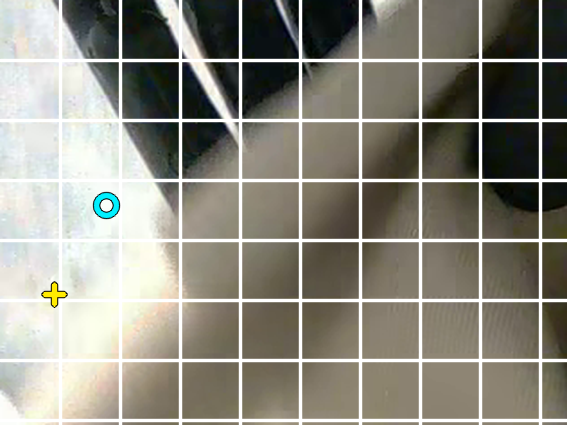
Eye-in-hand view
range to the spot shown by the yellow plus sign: 0.504 m
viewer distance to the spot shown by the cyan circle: 0.499 m
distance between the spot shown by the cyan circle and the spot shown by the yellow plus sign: 0.070 m
